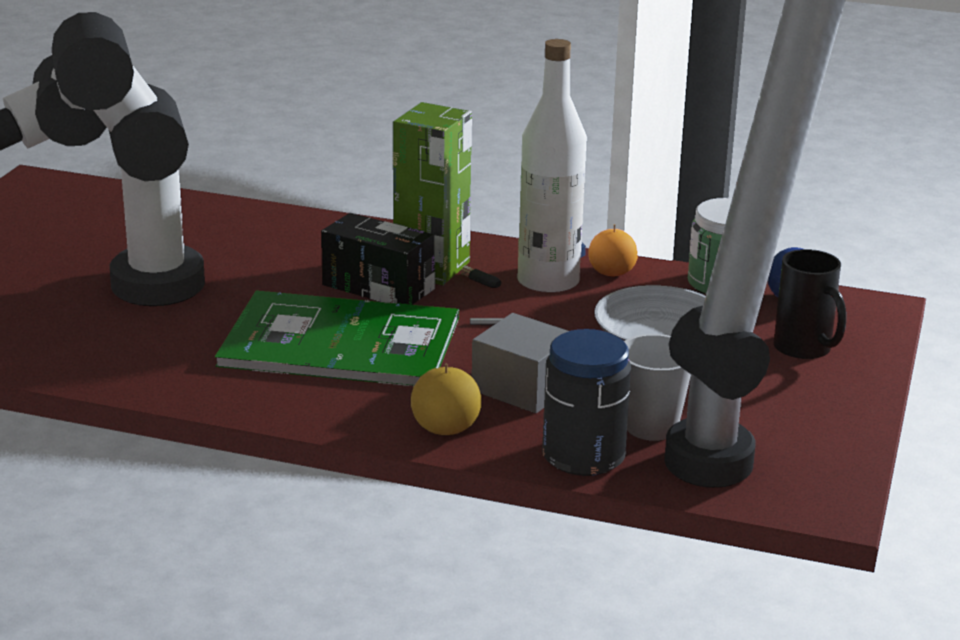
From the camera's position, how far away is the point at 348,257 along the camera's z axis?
209.7 cm

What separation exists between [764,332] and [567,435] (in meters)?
0.402

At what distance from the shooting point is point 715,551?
3247 mm

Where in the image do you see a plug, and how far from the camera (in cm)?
[481, 277], 214.0 cm

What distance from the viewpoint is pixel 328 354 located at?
6.417 feet

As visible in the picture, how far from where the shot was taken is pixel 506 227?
4.499 m

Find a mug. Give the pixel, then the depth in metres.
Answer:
[809, 304], 1.962 metres

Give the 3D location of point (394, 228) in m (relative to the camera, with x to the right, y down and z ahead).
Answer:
(-0.102, -0.109, 2.110)

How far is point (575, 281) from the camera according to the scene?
2.145 meters

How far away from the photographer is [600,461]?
5.763ft

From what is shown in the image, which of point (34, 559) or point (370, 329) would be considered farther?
point (34, 559)

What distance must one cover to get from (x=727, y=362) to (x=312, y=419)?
0.451 meters

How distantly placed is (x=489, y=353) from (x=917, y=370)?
220.7 centimetres

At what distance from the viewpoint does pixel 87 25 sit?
195.7cm

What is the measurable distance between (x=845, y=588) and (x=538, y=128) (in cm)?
143.2

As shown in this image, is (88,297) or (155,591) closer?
(88,297)

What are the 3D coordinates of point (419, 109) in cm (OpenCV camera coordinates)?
(-7.2, -25.2, 210.8)

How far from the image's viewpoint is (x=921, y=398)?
3.762m

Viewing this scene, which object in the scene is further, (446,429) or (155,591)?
(155,591)
